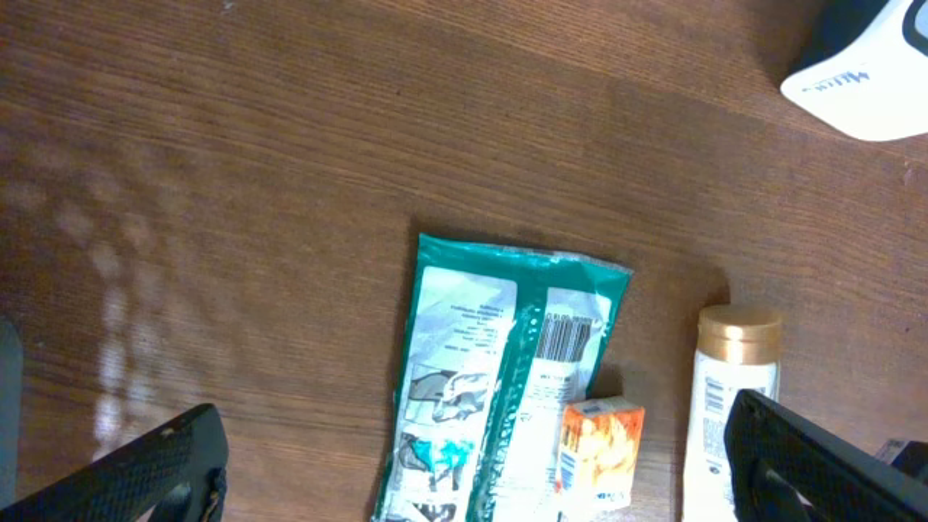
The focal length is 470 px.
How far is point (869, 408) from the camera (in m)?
0.369
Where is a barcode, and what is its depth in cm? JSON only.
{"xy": [566, 331], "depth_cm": 30.7}
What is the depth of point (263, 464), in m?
0.314
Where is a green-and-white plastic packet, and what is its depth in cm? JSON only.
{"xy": [514, 312], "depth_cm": 29.7}
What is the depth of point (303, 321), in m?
0.300
